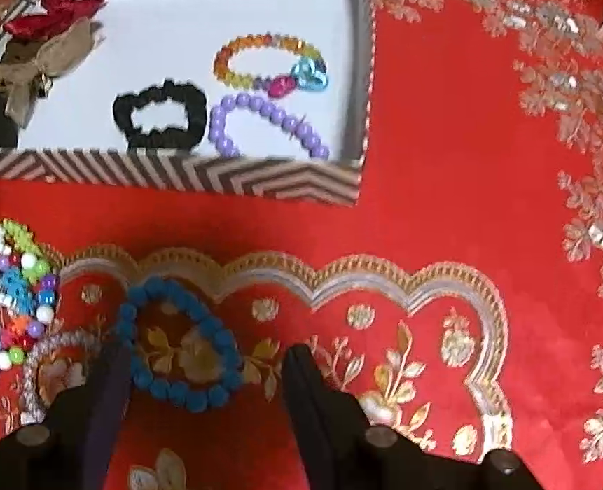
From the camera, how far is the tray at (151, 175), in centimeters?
21.1 cm.
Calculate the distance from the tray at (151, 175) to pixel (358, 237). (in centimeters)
11.0 cm.
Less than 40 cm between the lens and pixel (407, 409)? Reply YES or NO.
YES.
